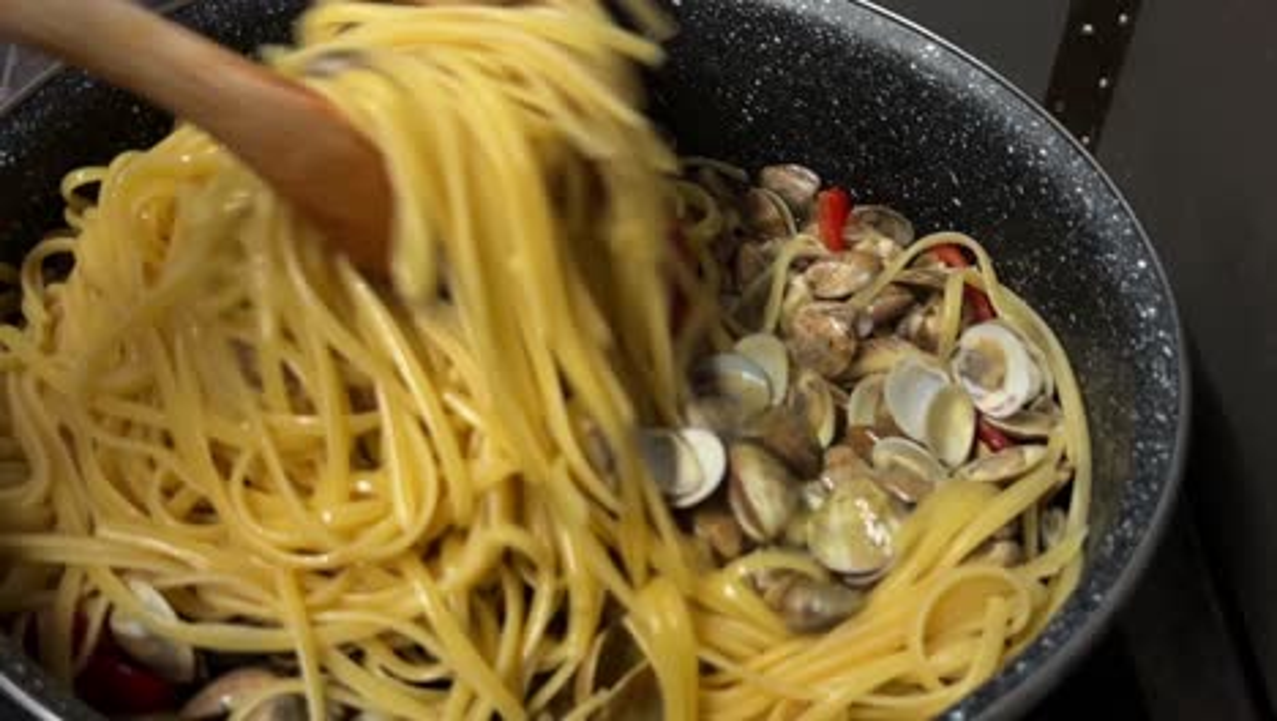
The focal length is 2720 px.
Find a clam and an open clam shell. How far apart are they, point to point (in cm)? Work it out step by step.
Clam: at (931, 408), depth: about 65.2 cm
Open clam shell: at (759, 492), depth: about 62.2 cm
Offset in the image plane: about 4.7 cm
Depth offset = 65.2 - 62.2 = 3.0 cm
Straight-line distance = sqrt(offset in the image plane^2 + depth offset^2) = sqrt(4.7^2 + 3.0^2) = 5.6 cm
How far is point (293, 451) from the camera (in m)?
0.615
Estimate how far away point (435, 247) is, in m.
0.572
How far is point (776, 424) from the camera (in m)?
0.640
